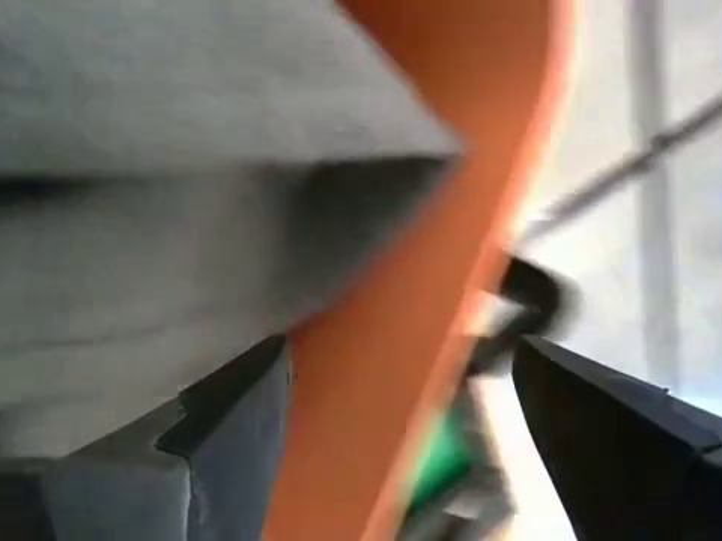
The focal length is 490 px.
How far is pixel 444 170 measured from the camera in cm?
14.0

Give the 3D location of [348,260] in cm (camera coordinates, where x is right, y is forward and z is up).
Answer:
(-0.4, 16.6, 0.3)

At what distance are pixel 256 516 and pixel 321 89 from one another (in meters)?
0.110

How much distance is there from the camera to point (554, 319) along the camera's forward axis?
0.919 feet

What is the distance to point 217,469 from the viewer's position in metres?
0.065

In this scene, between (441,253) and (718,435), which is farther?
(441,253)

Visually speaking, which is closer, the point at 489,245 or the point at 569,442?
the point at 569,442

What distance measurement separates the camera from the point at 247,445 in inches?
3.01

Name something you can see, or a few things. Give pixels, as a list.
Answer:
- dark grey towel (104,242)

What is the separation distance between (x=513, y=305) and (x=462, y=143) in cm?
18.1

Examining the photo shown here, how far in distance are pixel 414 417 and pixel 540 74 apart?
0.325 feet

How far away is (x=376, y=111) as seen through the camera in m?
0.139

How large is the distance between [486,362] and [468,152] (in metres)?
0.173

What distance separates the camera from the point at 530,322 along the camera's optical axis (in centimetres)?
28.1

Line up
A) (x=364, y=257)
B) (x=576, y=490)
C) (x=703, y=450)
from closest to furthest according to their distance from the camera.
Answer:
(x=703, y=450) → (x=576, y=490) → (x=364, y=257)

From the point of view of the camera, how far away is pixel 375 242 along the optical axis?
0.158 meters

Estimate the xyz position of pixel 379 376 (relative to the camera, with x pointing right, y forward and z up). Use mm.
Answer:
(6, 152, -33)

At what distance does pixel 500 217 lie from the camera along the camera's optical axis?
0.128 meters
